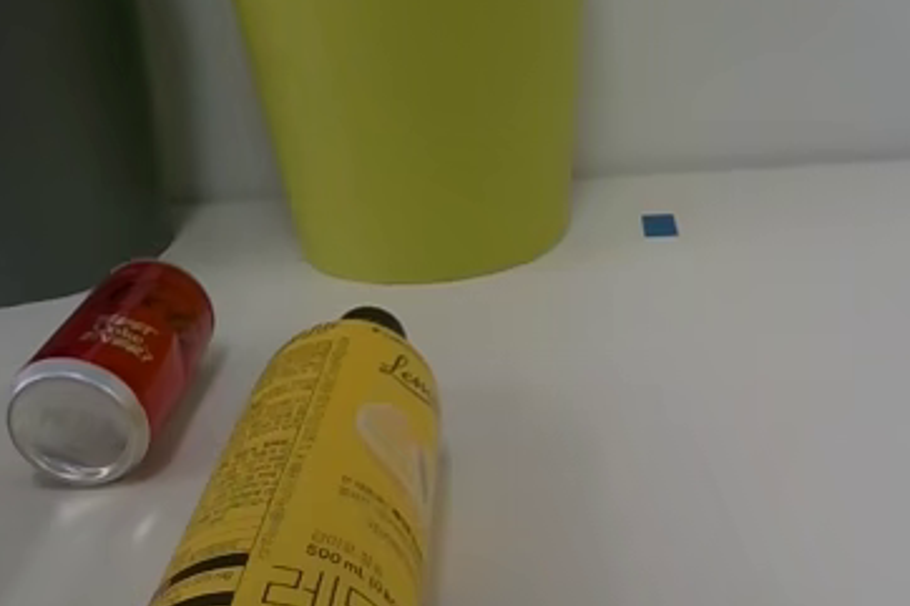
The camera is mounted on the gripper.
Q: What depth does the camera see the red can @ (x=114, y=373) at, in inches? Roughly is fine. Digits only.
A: 14
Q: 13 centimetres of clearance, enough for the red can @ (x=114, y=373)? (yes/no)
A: Yes
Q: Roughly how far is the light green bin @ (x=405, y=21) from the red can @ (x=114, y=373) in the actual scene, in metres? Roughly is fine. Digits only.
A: 0.22
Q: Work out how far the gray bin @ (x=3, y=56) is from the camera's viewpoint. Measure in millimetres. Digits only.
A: 476
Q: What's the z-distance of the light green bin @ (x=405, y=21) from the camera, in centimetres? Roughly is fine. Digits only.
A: 45
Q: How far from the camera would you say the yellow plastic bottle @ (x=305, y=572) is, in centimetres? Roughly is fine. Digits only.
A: 22
